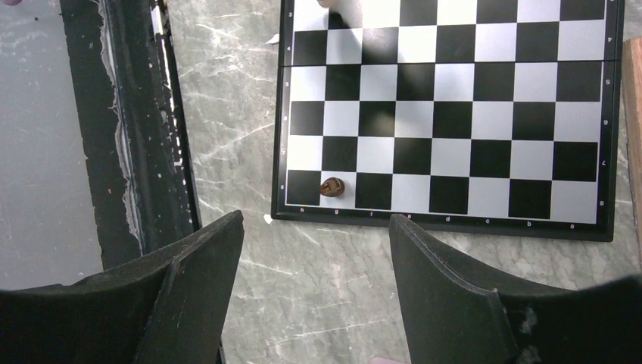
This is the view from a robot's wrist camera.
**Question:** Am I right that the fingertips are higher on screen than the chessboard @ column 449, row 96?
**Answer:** No.

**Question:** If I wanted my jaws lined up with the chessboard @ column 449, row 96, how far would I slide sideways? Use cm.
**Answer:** 10.8 cm to the right.

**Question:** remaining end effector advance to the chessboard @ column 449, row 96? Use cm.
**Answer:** 15.0 cm.

